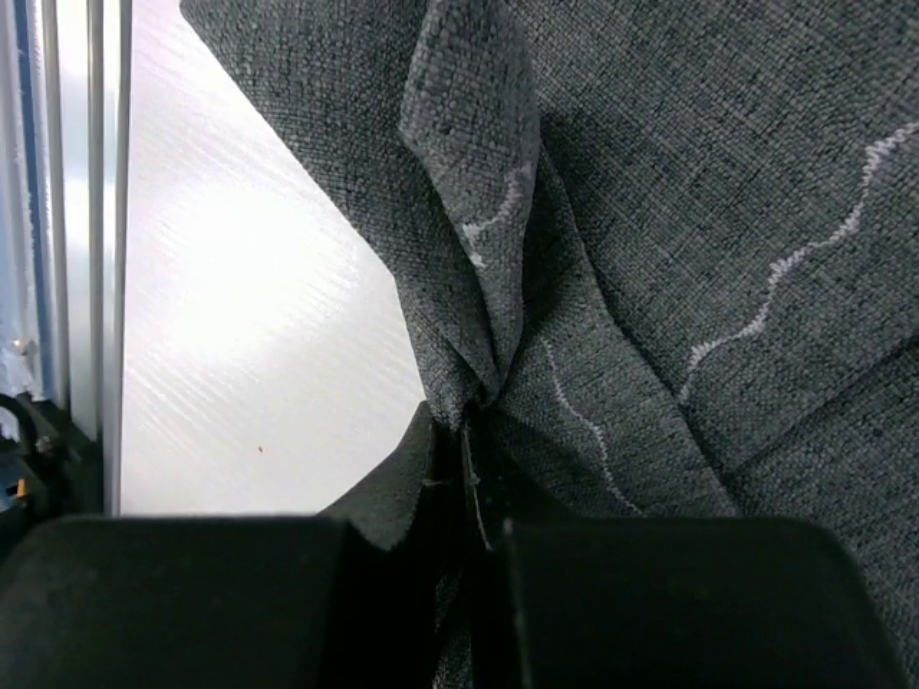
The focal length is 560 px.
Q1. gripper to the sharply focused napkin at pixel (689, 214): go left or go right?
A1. Right

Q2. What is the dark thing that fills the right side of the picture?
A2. A dark grey woven cloth

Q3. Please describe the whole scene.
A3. A black gripper at the bottom of the view is pinching a folded dark grey cloth with wavy pale lines on it. The cloth lies on a shiny white surface. Along the left edge there are metallic rails or bars, with some dark parts below them.

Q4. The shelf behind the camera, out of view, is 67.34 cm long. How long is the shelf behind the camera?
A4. The shelf behind the camera is 67.34 cm long.

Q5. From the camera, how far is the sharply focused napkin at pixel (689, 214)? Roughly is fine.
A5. About 10 cm

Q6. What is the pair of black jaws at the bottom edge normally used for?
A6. Gripping and picking things up

